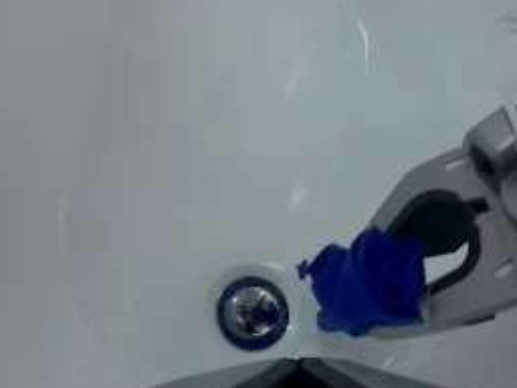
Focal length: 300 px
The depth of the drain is 0.241 metres.
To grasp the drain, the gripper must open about 0.058 metres.
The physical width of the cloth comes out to 0.066 metres.
